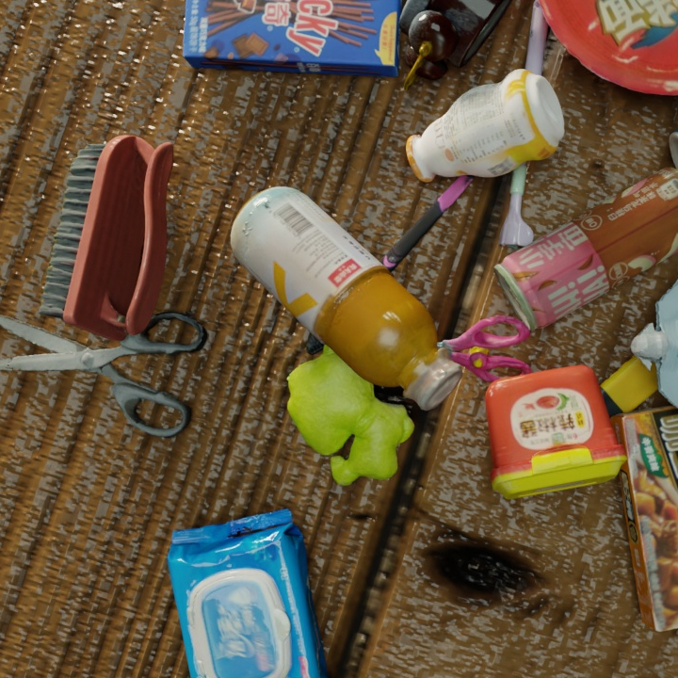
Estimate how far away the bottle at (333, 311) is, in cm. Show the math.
Edges: (245, 205), (450, 392)
Physical span ≈ 18.9 cm
Span in pixels = √((450 − 245)² + (392 − 205)²) = 277 px
Focal length ≈ 860 px
Distance from the camera = focal length × physical span ÷ span in pixels = 860 × 18.9 ÷ 277 = 58.7 cm
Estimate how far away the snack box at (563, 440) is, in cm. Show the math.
Edges: (491, 473), (625, 450)
Physical span ≈ 9.5 cm
Span in pixels = √((625 − 491)² + (473 − 450)²) = 136 px
Distance from the camera = focal length × physical span ÷ span in pixels = 860 × 9.5 ÷ 136 = 60.1 cm
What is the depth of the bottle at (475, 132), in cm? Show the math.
Edges: (409, 165), (558, 99)
Physical span ≈ 11.4 cm
Span in pixels = √((558 − 409)² + (165 − 99)²) = 163 px
Distance from the camera = focal length × physical span ÷ span in pixels = 860 × 11.4 ÷ 163 = 60.1 cm
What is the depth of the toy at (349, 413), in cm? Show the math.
Edges: (305, 362), (392, 475)
Physical span ≈ 10.4 cm
Span in pixels = √((392 − 305)² + (475 − 362)²) = 143 px
Distance from the camera = focal length × physical span ÷ span in pixels = 860 × 10.4 ÷ 143 = 62.5 cm
